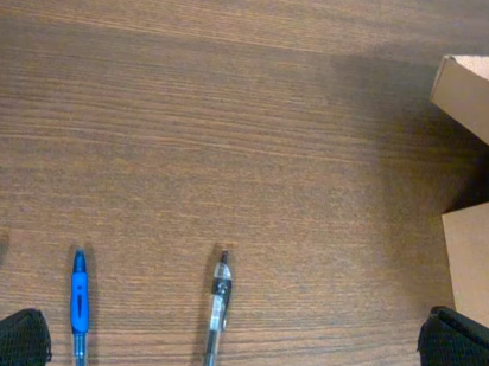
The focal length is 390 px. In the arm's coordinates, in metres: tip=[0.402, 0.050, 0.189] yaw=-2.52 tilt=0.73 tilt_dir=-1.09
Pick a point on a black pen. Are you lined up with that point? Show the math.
Black pen: pixel (222, 275)
Going straight down, the gripper lands at: (205, 306)
Gap right in the image ~ 0.011 m
Gap up in the image ~ 0.023 m
Image right, in the arm's axes = (cos(yaw), sin(yaw)) = (cos(-2.52), sin(-2.52)) = (-0.813, -0.582)
Image up, in the arm's axes = (-sin(yaw), cos(yaw)) = (0.582, -0.813)
Move = gap right * image right + gap up * image up = 0.011 * (-0.813, -0.582) + 0.023 * (0.582, -0.813) = (0.004, -0.025) m
Target = tip + move = (0.402, 0.050) + (0.004, -0.025) = (0.406, 0.025) m
Distance to move = sqrt(0.004**2 + (-0.025)**2) = 0.025 m
Lined up (within 0.02 m)? 0.025 >= 0.02, so no
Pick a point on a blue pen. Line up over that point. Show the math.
Blue pen: pixel (80, 280)
Going straight down, the gripper lands at: (205, 306)
Gap right in the image ~ -0.087 m
Gap up in the image ~ 0.017 m
Image right, in the arm's axes = (cos(yaw), sin(yaw)) = (cos(-2.52), sin(-2.52)) = (-0.813, -0.582)
Image up, in the arm's axes = (-sin(yaw), cos(yaw)) = (0.582, -0.813)
Move = gap right * image right + gap up * image up = -0.087 * (-0.813, -0.582) + 0.017 * (0.582, -0.813) = (0.081, 0.037) m
Target = tip + move = (0.402, 0.050) + (0.081, 0.037) = (0.483, 0.087) m
Distance to move = sqrt(0.081**2 + 0.037**2) = 0.089 m
Lined up to begin with (within 0.02 m)? 0.089 >= 0.02, so no
